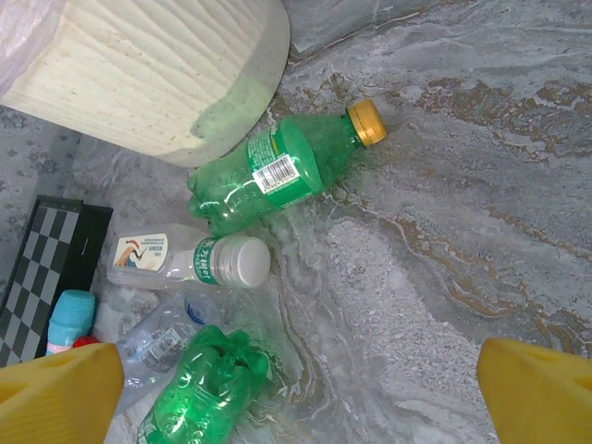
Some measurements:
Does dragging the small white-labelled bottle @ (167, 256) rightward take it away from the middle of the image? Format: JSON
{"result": "no"}

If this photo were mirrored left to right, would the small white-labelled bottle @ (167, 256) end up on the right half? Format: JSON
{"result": "yes"}

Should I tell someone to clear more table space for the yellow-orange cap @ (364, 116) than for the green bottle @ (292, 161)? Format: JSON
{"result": "no"}

